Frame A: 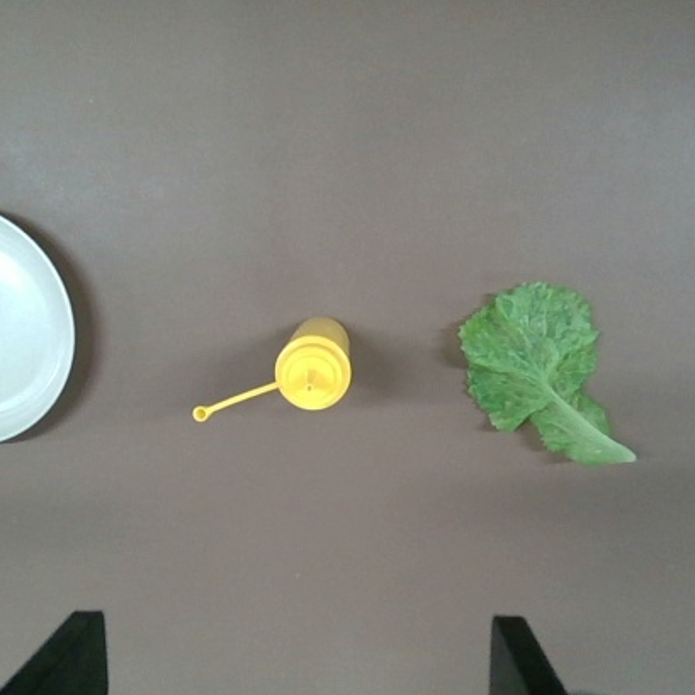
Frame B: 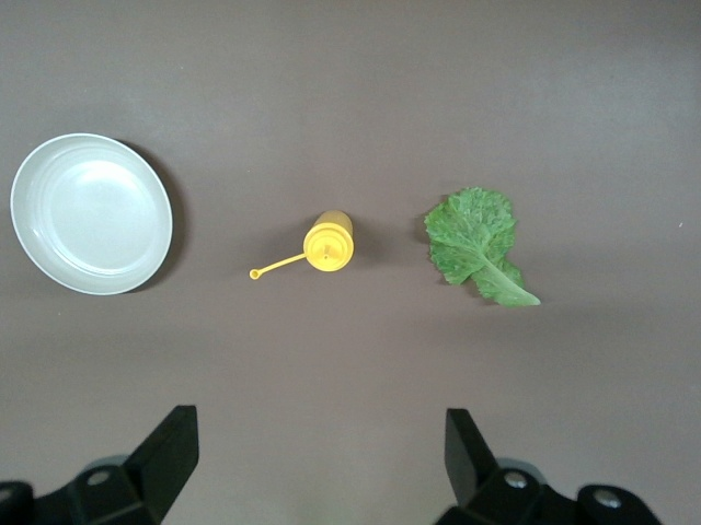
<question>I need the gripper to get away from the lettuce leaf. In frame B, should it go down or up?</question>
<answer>Down.</answer>
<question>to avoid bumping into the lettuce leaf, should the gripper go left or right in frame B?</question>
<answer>Left.</answer>
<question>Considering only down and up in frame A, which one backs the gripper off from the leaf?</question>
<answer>Down.</answer>
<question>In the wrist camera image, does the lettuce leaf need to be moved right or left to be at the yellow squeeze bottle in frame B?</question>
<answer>Left.</answer>
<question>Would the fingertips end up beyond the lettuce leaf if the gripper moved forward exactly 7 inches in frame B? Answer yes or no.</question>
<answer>No.</answer>
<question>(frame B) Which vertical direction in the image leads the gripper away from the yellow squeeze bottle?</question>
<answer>Down.</answer>
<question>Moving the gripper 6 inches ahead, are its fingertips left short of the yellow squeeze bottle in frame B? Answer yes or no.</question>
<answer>Yes.</answer>
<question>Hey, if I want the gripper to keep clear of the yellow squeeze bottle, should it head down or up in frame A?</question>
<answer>Down.</answer>
